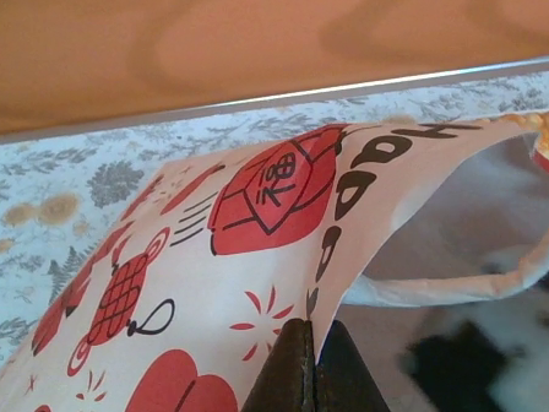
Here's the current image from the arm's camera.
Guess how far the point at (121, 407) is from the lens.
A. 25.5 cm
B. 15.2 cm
B.
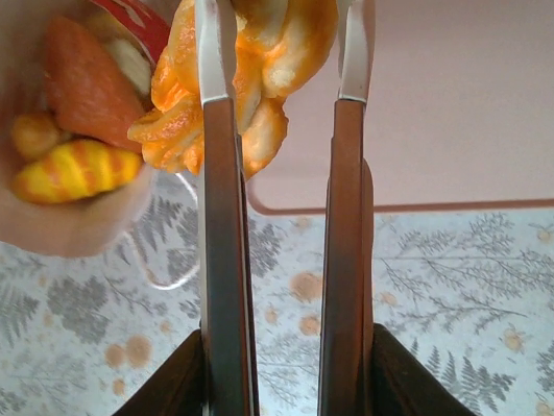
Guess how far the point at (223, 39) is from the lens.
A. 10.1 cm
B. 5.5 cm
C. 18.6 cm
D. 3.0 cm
A.
